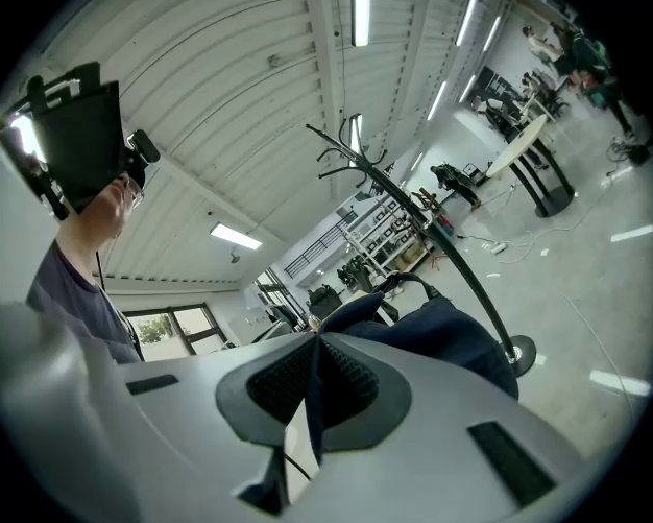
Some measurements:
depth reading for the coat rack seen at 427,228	0.63 m
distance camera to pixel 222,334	2.90 m
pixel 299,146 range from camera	2.04 m
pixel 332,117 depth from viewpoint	1.78 m
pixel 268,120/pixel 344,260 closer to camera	Pixel 268,120
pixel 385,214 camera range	3.56 m
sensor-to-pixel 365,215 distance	3.63 m
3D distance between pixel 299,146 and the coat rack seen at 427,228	2.27 m
